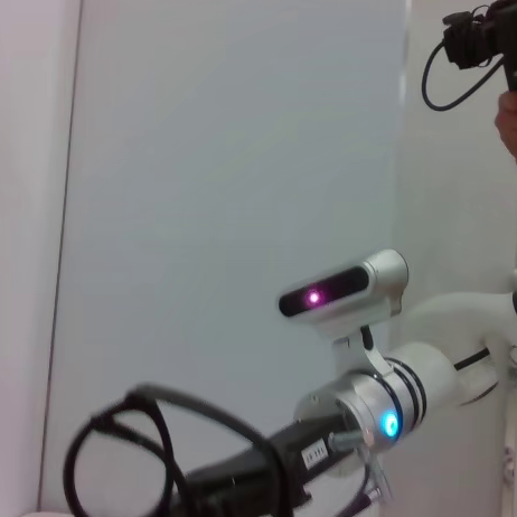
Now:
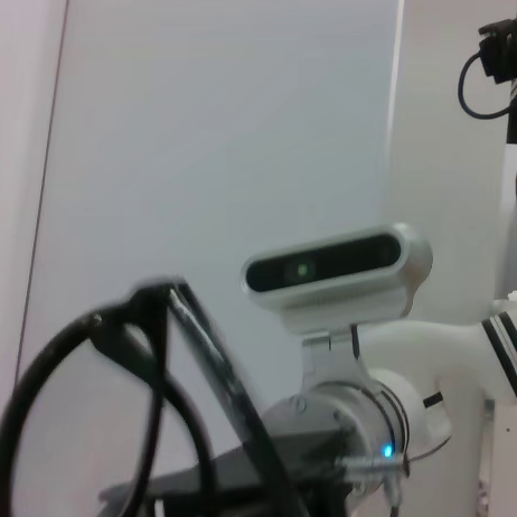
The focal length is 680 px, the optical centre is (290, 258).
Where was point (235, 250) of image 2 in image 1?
[255, 225]
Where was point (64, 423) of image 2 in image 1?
[98, 395]
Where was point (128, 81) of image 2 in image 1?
[146, 64]
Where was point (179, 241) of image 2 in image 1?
[201, 218]
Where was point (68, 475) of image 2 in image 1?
[105, 443]
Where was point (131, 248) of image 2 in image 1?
[155, 227]
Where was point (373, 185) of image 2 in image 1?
[387, 157]
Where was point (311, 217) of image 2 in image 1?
[328, 191]
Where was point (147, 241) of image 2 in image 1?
[170, 219]
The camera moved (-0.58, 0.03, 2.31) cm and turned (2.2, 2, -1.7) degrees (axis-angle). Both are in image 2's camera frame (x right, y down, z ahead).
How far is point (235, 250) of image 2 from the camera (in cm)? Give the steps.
Match in image 1: (255, 225)
Lens distortion: small
Corrected for the turn = (255, 225) rotated by (-2.2, -2, 1.7) degrees = (232, 250)
Disparity in x = 232 - 235 = -3 px, too small to triangulate
Depth ~ 74.8 cm
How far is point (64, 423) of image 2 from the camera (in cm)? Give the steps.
Match in image 1: (98, 395)
Lens distortion: small
Corrected for the turn = (98, 395) rotated by (-2.2, -2, 1.7) degrees = (66, 418)
Disparity in y = 418 - 423 = -5 px, too small to triangulate
Depth ~ 76.0 cm
